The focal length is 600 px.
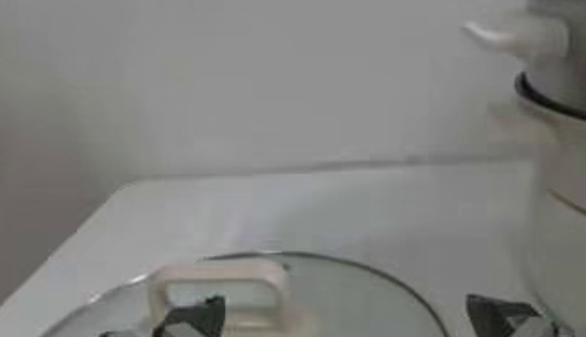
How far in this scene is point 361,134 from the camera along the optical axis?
0.713m

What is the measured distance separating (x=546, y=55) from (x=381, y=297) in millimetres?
206

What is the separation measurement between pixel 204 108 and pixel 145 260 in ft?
0.770

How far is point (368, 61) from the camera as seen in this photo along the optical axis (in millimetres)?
682

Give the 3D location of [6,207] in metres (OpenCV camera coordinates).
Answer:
(-0.372, 0.051, 0.795)

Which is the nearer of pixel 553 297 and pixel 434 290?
pixel 553 297

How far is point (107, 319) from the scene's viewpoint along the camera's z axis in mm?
453

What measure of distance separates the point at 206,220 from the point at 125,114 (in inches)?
7.88

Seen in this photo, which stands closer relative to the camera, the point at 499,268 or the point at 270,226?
the point at 499,268

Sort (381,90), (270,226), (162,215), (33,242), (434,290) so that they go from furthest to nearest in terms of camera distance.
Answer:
(33,242)
(381,90)
(162,215)
(270,226)
(434,290)

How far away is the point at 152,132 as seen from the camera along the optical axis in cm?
73.9

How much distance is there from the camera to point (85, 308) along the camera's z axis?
47.2 centimetres

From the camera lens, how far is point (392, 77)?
0.686 m

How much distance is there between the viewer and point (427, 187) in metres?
0.644

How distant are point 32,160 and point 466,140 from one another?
0.536 m

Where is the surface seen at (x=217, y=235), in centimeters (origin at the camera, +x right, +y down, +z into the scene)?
(-7.2, 6.4, 58.3)

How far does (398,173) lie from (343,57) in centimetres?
14.7

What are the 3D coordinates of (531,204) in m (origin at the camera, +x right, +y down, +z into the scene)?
(0.161, 0.024, 0.397)

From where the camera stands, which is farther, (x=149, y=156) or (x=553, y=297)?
(x=149, y=156)

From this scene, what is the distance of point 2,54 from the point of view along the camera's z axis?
28.51 inches

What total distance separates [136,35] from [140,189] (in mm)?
180

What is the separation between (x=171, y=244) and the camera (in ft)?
1.874

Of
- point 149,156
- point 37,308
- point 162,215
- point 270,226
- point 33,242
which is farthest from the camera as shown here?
point 33,242
